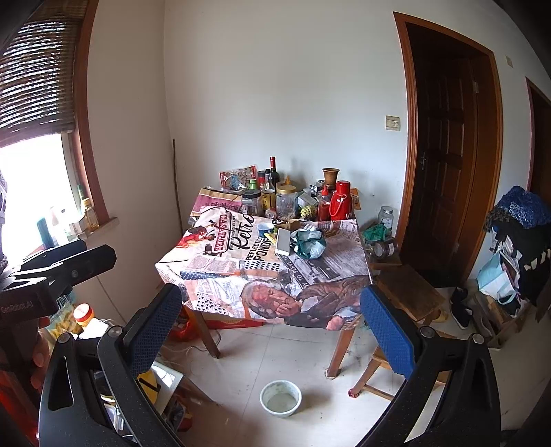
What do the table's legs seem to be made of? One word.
Wood
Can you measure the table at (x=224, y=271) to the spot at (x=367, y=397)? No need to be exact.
distance from the table at (x=224, y=271) to the spot at (x=367, y=397) is roughly 98cm
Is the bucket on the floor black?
No, the bucket on the floor is white.
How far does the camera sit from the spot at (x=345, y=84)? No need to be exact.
The depth of the spot at (x=345, y=84) is 90cm.
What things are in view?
There is a table with a printed cover, jars, bottles, a red flask, a white bucket, wooden stools, a door, shoes, hanging clothes and a window with a blind.
